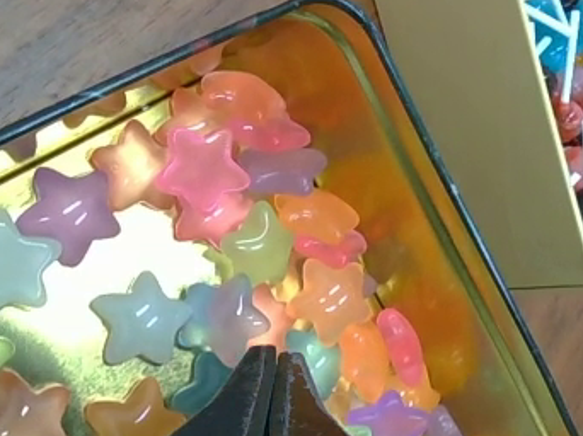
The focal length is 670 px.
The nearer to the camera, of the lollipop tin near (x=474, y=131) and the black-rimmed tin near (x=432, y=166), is the black-rimmed tin.
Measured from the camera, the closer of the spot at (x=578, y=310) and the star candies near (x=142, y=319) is the star candies near (x=142, y=319).
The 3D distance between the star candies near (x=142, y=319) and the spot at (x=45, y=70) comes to 6.1 cm.
